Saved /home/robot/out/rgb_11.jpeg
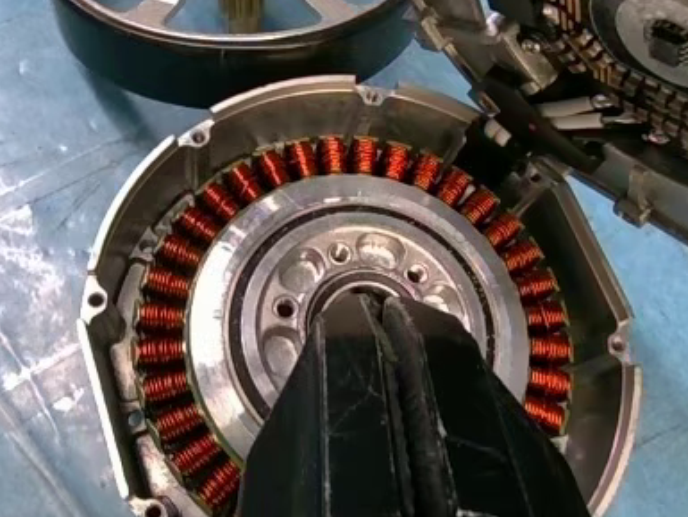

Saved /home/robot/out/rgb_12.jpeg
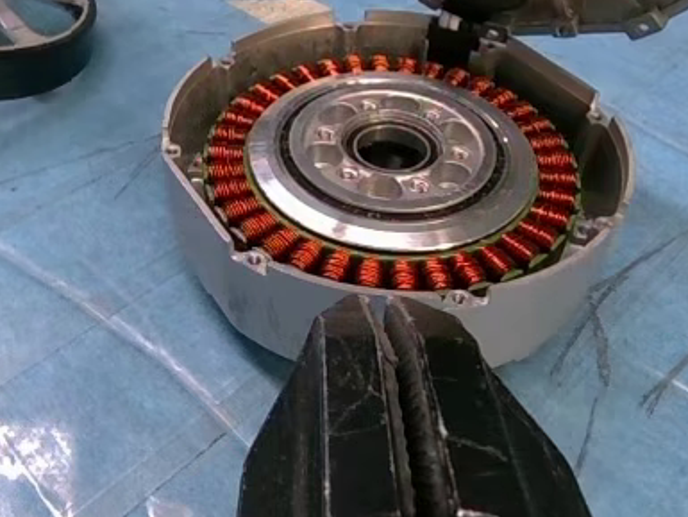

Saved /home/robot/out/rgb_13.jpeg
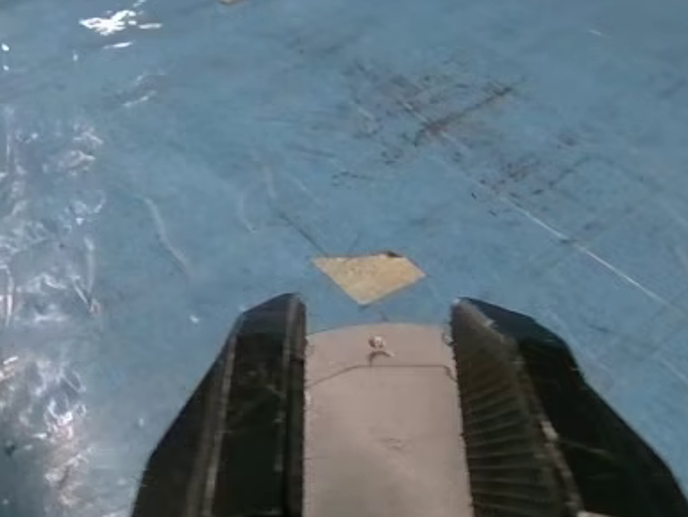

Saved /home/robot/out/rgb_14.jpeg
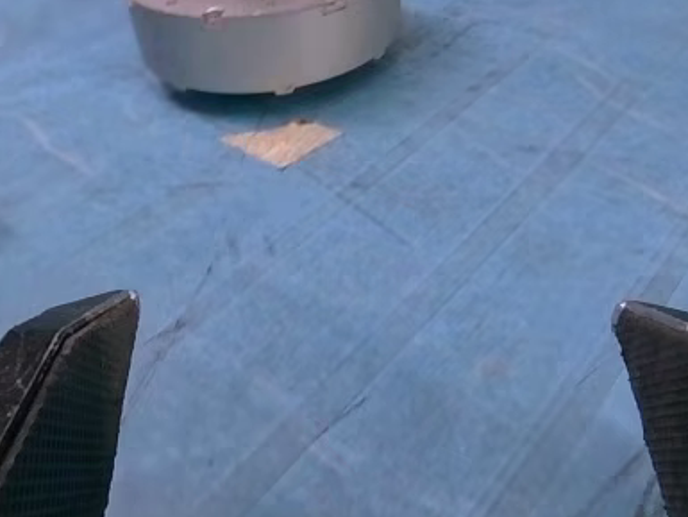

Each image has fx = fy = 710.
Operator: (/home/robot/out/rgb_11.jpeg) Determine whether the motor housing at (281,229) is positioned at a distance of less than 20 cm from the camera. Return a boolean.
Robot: true
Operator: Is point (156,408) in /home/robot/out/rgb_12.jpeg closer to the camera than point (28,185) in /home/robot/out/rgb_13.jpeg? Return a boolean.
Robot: true
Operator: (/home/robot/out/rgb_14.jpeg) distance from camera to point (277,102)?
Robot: 22.6 cm
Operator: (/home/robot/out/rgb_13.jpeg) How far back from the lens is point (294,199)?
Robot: 25.5 cm
